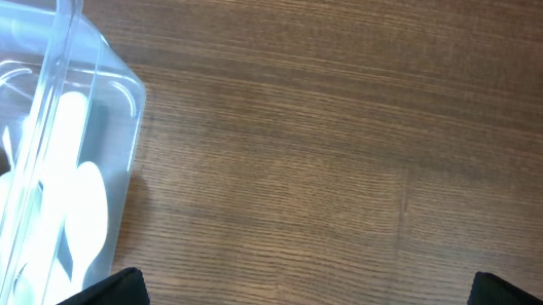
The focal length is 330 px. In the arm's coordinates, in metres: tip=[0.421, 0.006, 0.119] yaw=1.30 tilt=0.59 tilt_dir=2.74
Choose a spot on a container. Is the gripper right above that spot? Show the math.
Container: pixel (30, 76)
Spot straight below the gripper: (291, 247)
Gap right in the picture ≈ -0.181 m
Gap up in the picture ≈ 0.114 m
Picture right, in the arm's axes = (cos(yaw), sin(yaw)) = (cos(1.30), sin(1.30)) = (0.267, 0.964)
Picture up, in the arm's axes = (-sin(yaw), cos(yaw)) = (-0.964, 0.267)
Move = gap right × picture right + gap up × picture up = -0.181 × (0.267, 0.964) + 0.114 × (-0.964, 0.267) = (-0.158, -0.144) m
New position = tip + move = (0.421, 0.006) + (-0.158, -0.144) = (0.263, -0.138) m
Length of the move = √((-0.158)² + (-0.144)²) = 0.214 m
Lined up (within 0.02 m)? 0.214 ≥ 0.02, so no
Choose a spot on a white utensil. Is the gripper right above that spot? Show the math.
White utensil: pixel (87, 205)
Spot straight below the gripper: (291, 247)
Gap right in the picture ≈ -0.123 m
Gap up in the picture ≈ 0.025 m
Picture right, in the arm's axes = (cos(yaw), sin(yaw)) = (cos(1.30), sin(1.30)) = (0.267, 0.964)
Picture up, in the arm's axes = (-sin(yaw), cos(yaw)) = (-0.964, 0.267)
Move = gap right × picture right + gap up × picture up = -0.123 × (0.267, 0.964) + 0.025 × (-0.964, 0.267) = (-0.057, -0.112) m
New position = tip + move = (0.421, 0.006) + (-0.057, -0.112) = (0.364, -0.106) m
Length of the move = √((-0.057)² + (-0.112)²) = 0.126 m
Lined up (within 0.02 m)? 0.126 ≥ 0.02, so no
